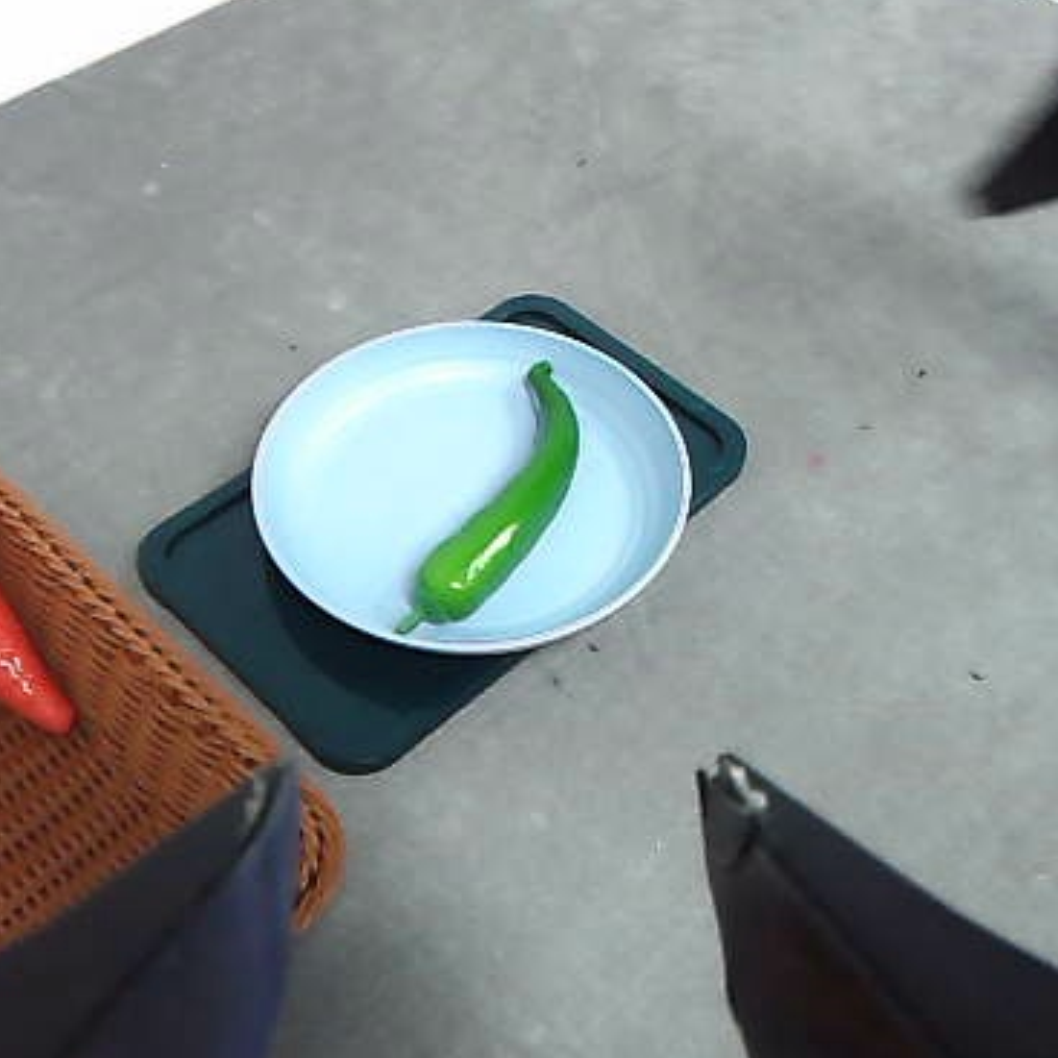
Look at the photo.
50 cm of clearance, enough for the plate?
yes
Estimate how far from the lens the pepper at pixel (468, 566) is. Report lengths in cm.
about 57.2 cm
